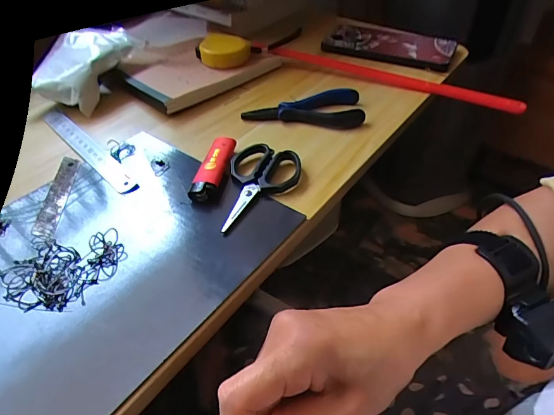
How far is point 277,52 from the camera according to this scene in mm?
478

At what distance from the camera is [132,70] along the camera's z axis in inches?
17.98

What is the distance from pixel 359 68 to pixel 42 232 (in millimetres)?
383

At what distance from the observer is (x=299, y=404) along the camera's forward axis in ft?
0.706

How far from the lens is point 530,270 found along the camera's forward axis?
283 mm

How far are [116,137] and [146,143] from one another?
1.31 inches

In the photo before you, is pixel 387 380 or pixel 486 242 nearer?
pixel 387 380

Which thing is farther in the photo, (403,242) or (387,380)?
(403,242)

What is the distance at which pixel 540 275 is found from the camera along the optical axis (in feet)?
0.957

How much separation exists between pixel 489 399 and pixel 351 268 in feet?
2.821

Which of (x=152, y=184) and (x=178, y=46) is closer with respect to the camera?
(x=152, y=184)

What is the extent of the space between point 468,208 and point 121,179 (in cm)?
142.8

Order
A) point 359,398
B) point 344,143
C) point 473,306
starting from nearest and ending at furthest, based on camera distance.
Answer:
1. point 359,398
2. point 473,306
3. point 344,143

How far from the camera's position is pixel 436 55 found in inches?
19.19

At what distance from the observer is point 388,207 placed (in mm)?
1514

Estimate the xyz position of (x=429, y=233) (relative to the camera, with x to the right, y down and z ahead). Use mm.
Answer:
(547, 94, 1375)

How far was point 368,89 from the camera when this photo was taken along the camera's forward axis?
1.482ft

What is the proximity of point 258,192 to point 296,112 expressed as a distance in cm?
12.1

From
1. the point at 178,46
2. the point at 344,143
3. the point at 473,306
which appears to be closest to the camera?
the point at 473,306

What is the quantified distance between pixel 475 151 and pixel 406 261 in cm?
42.2

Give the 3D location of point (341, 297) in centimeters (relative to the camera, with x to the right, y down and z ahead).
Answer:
(20.2, 28.4, 120.3)

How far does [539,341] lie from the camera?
254 millimetres

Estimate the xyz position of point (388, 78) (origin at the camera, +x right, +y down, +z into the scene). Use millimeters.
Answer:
(132, -153, 453)
